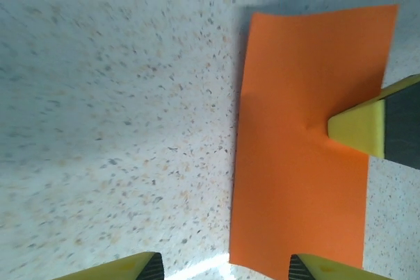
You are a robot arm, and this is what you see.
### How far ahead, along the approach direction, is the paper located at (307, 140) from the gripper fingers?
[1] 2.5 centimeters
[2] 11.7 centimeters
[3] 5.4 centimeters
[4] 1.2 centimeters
[2] 11.7 centimeters

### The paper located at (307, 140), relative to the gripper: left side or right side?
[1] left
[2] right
[2] right

